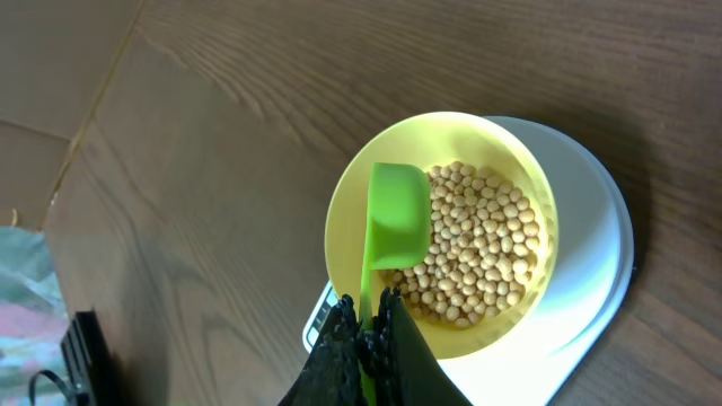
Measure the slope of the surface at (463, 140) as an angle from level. about 76°
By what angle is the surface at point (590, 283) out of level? about 7°
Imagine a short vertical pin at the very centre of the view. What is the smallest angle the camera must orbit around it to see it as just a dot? about 36°
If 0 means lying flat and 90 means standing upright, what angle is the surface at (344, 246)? about 71°
